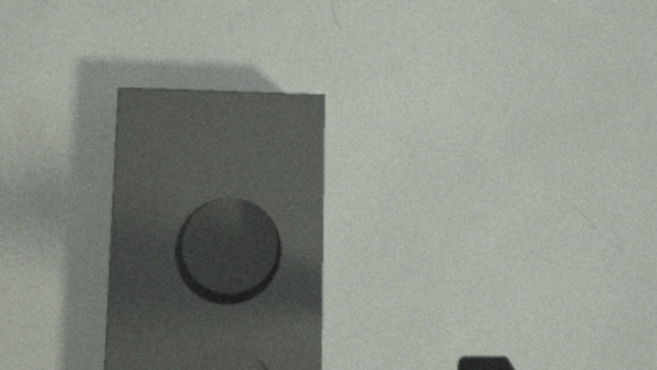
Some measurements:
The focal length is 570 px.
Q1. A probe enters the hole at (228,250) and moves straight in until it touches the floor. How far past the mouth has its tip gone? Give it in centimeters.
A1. Approx. 1.4 cm

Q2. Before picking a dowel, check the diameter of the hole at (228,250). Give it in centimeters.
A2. Approx. 2.2 cm

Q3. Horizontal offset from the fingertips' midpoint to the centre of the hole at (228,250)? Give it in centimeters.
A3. Approx. 1.9 cm

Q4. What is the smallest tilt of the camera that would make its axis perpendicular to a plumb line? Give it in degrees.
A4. Approx. 81°

